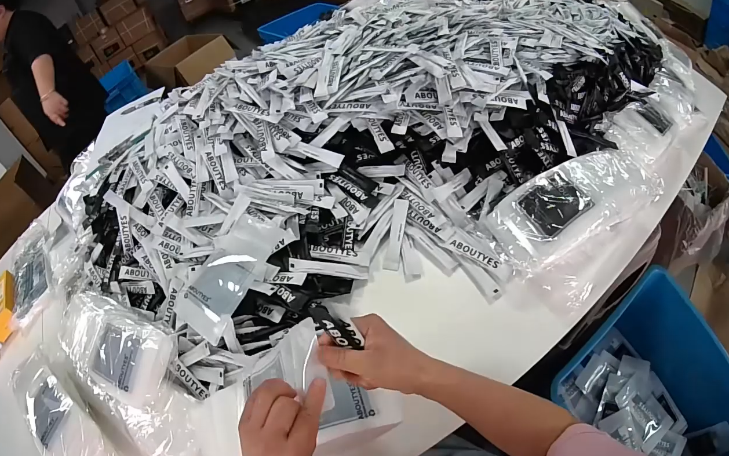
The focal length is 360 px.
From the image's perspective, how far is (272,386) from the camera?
289 mm

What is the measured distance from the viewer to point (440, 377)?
319 millimetres

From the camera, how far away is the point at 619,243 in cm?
47.2

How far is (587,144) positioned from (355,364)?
573mm

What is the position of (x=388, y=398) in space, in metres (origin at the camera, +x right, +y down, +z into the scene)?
(0.035, 0.224, 0.432)

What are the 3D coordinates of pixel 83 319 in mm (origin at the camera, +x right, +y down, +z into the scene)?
(-500, 149, 472)

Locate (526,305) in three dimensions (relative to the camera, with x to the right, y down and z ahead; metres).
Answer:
(0.242, 0.108, 0.479)

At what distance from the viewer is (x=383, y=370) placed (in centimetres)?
29.8

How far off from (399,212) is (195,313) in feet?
1.191

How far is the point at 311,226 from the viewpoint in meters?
0.569

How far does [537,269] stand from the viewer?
0.472 m

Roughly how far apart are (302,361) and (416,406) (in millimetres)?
205

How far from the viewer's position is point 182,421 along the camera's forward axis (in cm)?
39.9

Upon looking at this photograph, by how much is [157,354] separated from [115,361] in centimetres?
8.0

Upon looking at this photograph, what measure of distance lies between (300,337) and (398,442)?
0.205 meters

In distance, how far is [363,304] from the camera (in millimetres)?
522

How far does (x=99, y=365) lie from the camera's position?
0.412 metres
